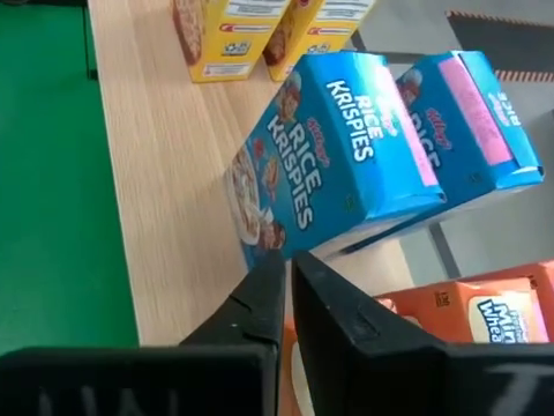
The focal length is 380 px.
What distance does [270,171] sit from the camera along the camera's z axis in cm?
19.1

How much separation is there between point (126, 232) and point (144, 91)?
9.9 centimetres

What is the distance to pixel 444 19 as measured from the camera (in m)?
2.268

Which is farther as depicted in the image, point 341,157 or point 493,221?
point 493,221

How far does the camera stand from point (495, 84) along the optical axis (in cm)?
18.0

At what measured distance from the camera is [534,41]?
2.585m

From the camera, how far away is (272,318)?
6.7cm

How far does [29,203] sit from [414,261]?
150.6cm

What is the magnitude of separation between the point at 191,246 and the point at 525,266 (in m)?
0.171

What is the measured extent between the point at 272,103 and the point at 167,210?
9.6 cm

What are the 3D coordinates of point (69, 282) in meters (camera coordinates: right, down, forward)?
(-0.183, 0.066, 0.320)

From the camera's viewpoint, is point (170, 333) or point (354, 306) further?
point (170, 333)

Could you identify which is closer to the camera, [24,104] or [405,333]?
[405,333]

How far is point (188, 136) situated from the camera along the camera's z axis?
25.0cm

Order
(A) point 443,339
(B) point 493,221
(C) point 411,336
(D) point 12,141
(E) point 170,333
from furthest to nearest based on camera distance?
1. (B) point 493,221
2. (D) point 12,141
3. (E) point 170,333
4. (A) point 443,339
5. (C) point 411,336

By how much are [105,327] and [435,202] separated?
29.3 centimetres

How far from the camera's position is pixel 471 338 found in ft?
0.433

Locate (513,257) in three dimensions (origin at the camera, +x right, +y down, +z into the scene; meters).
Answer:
(1.101, 0.229, 1.794)

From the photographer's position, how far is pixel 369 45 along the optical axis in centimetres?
192.3

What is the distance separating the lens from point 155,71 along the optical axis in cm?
25.7

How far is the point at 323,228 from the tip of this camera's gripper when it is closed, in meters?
0.051

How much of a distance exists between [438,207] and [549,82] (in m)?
2.941

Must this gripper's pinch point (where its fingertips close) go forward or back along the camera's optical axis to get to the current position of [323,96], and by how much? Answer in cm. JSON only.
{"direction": "forward", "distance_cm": 3.5}

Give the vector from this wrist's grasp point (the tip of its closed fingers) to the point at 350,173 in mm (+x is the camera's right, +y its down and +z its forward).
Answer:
(21, -30, 28)

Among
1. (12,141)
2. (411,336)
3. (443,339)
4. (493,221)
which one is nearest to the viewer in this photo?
(411,336)

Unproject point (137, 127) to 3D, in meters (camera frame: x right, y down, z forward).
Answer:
(-0.090, -0.052, 0.237)

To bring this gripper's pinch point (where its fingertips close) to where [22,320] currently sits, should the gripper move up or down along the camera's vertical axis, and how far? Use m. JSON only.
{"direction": "down", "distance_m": 0.075}
